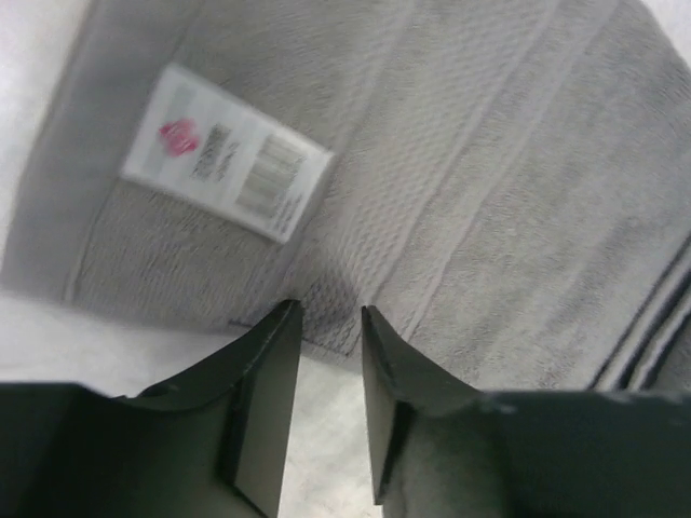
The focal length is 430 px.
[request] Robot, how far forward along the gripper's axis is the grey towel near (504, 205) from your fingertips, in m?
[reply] 0.045 m
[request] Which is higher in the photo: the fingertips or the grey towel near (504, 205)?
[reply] the grey towel near (504, 205)
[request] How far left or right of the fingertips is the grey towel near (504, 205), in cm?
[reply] right by 6.9 cm
